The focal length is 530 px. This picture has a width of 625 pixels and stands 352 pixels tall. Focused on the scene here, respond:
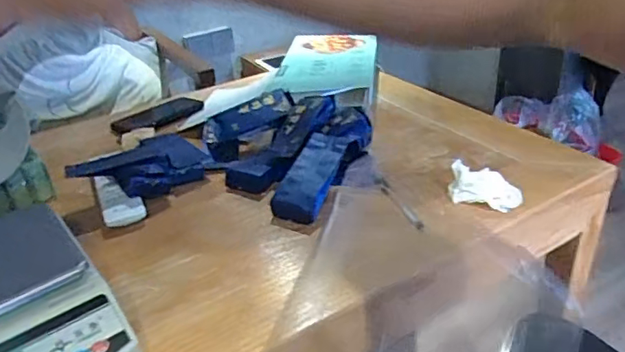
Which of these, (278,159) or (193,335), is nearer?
(193,335)

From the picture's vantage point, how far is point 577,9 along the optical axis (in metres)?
0.29

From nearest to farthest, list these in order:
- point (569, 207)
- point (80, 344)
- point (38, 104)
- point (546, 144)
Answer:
point (80, 344)
point (569, 207)
point (546, 144)
point (38, 104)

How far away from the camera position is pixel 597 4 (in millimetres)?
284

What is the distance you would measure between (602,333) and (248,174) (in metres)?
1.22

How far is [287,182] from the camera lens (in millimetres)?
680

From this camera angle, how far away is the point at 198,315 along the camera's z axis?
0.54m

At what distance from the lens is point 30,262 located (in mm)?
499

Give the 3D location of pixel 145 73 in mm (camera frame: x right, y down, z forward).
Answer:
(-488, -299, 1549)

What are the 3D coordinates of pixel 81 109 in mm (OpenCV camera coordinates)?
(-649, -186, 1491)

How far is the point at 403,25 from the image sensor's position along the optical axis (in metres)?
0.31

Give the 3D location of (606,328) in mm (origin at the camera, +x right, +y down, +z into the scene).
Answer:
(813, 422, 1467)

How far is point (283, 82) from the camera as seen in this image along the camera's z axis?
1013mm

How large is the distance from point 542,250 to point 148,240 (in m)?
0.52

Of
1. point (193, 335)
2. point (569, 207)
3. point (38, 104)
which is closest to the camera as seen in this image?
point (193, 335)

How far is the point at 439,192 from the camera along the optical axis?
2.345 feet

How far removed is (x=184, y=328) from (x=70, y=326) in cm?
10.5

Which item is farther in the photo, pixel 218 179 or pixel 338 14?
pixel 218 179

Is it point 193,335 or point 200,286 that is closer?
point 193,335

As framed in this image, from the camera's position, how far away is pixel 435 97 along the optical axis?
100.1 centimetres

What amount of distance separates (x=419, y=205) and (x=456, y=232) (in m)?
0.06

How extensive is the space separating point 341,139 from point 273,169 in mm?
103

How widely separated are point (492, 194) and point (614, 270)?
4.257 ft
